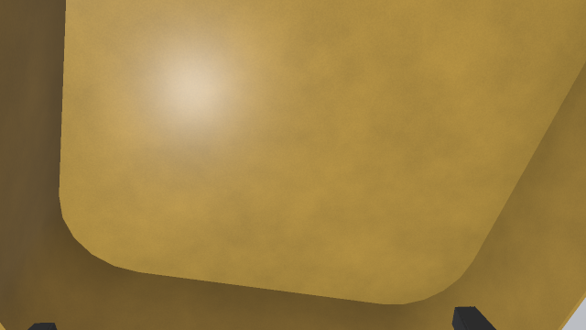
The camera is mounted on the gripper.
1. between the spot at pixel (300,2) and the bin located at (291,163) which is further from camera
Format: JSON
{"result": "bin located at (291,163)"}
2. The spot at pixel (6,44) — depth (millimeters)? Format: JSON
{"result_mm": 166}
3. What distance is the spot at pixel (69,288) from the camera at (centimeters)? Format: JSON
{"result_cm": 26}
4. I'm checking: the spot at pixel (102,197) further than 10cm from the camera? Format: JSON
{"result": true}
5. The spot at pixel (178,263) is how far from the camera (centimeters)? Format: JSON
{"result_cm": 30}
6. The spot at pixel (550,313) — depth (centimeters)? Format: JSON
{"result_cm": 25}
